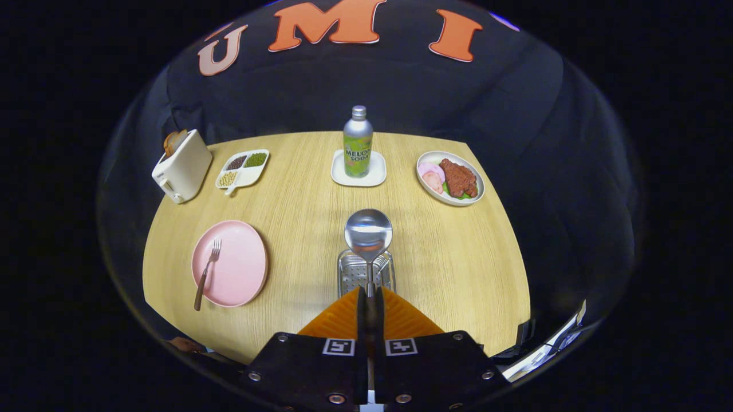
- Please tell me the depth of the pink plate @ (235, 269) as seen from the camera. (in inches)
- about 11.4 in
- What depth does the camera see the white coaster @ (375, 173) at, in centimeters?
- about 45.7 cm
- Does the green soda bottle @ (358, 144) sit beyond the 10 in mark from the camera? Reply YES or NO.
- YES
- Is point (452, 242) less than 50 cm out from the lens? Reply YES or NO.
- YES
